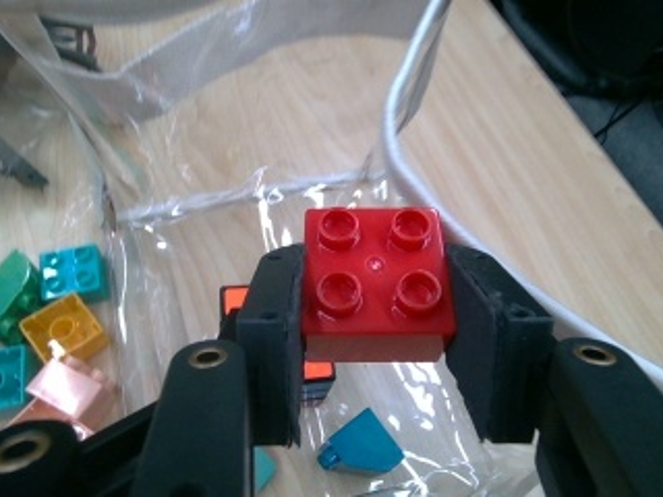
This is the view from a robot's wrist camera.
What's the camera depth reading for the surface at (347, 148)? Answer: 14.6 in
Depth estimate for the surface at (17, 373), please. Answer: 9.3 in
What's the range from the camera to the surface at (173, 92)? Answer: 6.9 in
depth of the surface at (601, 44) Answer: 54.0 in
